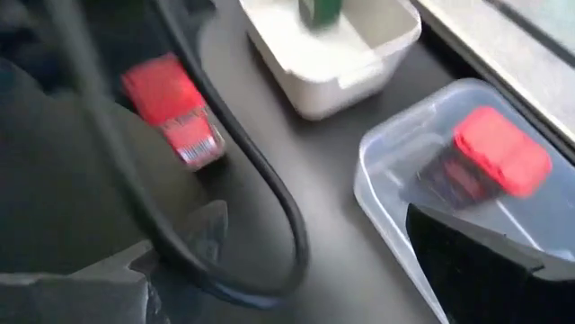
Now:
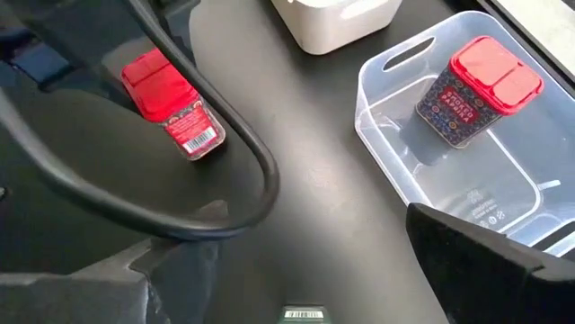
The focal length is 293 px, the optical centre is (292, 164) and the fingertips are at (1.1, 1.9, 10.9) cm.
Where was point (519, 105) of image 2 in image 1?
[529, 184]
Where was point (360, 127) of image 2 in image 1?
[360, 195]
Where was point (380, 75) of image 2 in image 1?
[381, 147]
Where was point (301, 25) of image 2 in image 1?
[300, 95]
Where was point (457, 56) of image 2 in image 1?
[461, 129]
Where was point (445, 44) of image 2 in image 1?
[447, 116]
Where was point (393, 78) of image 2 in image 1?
[393, 147]
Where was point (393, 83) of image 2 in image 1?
[394, 150]
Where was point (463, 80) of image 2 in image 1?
[467, 154]
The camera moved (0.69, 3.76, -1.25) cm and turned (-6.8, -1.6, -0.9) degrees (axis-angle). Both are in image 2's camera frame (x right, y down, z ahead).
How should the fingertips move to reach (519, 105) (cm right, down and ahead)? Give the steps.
In image 1: (529, 184)
Lens distortion: small
Without the rotation = (529, 184) rotated by (6.8, 1.6, 0.9) degrees = (542, 153)
Parallax in y = 153 - 105 = 48 px
Pixels from centre = 153 - 164 = -11 px
Depth = (focal length * move down - pixels from centre * move ahead) / parallax = (293 * 3.76 - (-11) * (-1.25)) / 48 = (1101.68 - 13.75) / 48 = 1087.93 / 48 = 22.7 cm
Right of the camera ~ 17.8 cm
Down from the camera ~ -4.6 cm
Offset = (right, down, depth) - fingertips = (17.8, -4.6, 22.7) - (1.1, 1.9, 10.9) = (16.7, -6.5, 11.8) cm
Would closing now pinch that exact spot? no
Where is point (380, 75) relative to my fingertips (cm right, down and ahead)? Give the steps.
In image 1: (381, 147)
Lens distortion: small
Without the rotation = (381, 147) rotated by (6.8, 1.6, 0.9) degrees = (392, 113)
Parallax in y = 113 - 75 = 38 px
Pixels from centre = 113 - 164 = -51 px
Depth = (focal length * move down - pixels from centre * move ahead) / parallax = (293 * 3.76 - (-51) * (-1.25)) / 38 = (1101.68 - 63.75) / 38 = 1037.93 / 38 = 27.3 cm
Right of the camera = (x - centre x) * depth / focal length = (380 - 292) * 27.3 / 293 = 8.2 cm
Down from the camera = (y - centre y) * depth / focal length = (75 - 164) * 27.3 / 293 = -8.3 cm
Offset = (right, down, depth) - fingertips = (8.2, -8.3, 27.3) - (1.1, 1.9, 10.9) = (7.1, -10.2, 16.4) cm
Would closing now pinch that exact spot? no
